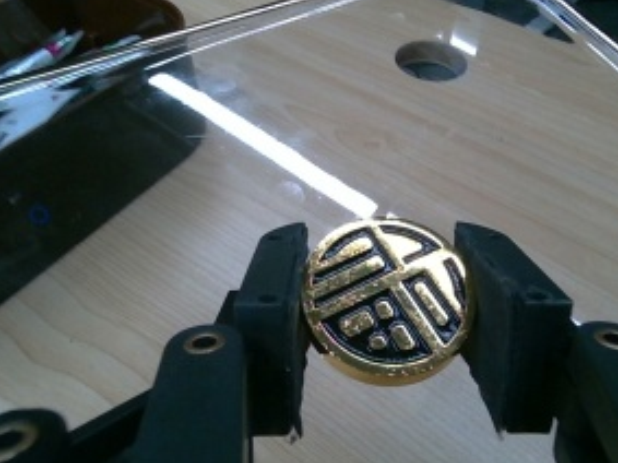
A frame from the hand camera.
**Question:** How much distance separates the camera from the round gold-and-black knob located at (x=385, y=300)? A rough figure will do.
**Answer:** 87 millimeters.

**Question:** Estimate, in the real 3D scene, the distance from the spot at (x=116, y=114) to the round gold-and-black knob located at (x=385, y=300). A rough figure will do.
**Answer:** 176 millimeters.

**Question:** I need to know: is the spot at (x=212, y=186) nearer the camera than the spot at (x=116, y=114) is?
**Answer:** No.

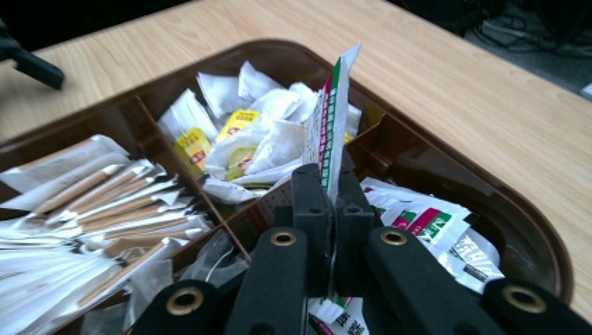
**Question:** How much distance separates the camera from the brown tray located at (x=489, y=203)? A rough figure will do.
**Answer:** 169 millimeters.

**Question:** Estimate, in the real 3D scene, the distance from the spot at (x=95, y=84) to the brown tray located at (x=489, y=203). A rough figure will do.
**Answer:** 369 millimeters.

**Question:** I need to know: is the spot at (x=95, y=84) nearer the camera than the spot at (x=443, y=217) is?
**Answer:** No.

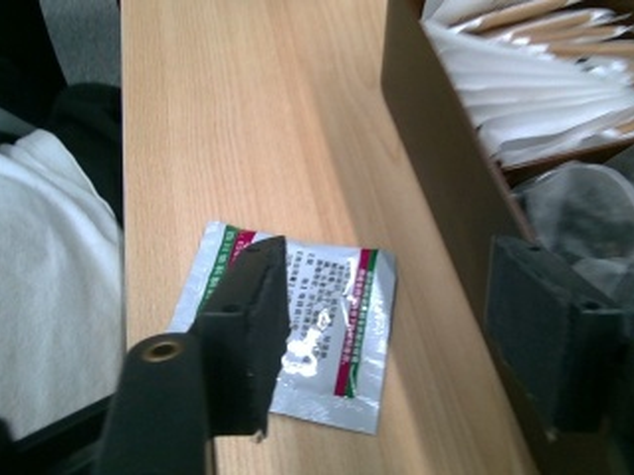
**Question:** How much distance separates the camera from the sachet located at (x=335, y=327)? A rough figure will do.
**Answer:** 165 millimeters.

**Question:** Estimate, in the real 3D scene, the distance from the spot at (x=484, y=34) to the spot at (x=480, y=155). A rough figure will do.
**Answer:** 94 millimeters.

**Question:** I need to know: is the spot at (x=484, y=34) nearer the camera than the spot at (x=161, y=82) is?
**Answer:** Yes.

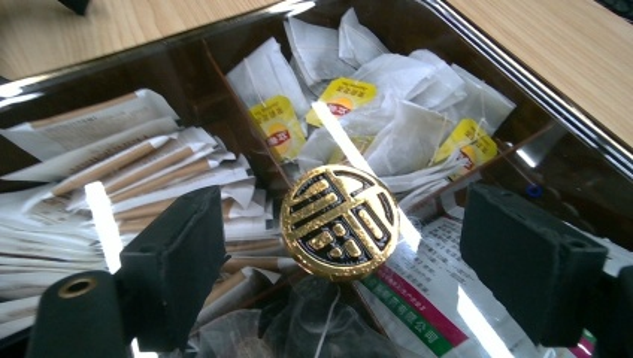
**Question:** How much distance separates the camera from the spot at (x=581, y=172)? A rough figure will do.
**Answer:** 150 millimeters.

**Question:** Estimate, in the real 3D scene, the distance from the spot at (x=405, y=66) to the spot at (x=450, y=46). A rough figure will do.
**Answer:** 37 millimeters.

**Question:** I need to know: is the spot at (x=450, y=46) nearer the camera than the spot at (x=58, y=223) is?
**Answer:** No.

